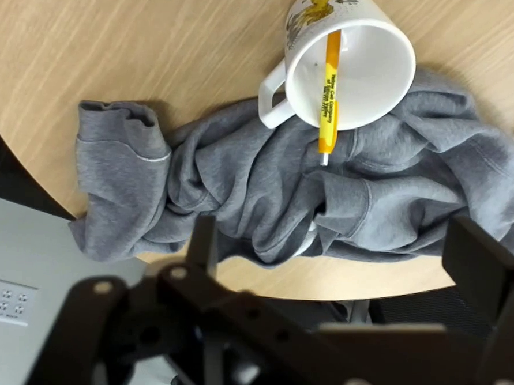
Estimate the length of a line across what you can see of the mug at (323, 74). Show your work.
Real size ≈ 11.6 cm
Endpoints: (270, 128), (384, 14)
Size in pixels = √((384 - 270)² + (128 - 14)²) = 161 px
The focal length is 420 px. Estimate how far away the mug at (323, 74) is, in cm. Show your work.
Depth = focal length × real size / size in pixels = 420 × 11.6 / 161 = 30.3 cm
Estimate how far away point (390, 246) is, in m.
0.513
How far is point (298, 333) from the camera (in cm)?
8.6
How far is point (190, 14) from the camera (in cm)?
35.1
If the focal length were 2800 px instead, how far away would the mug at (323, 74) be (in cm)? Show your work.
Depth = focal length × real size / size in pixels = 2800 × 11.6 / 161 = 201.7 cm
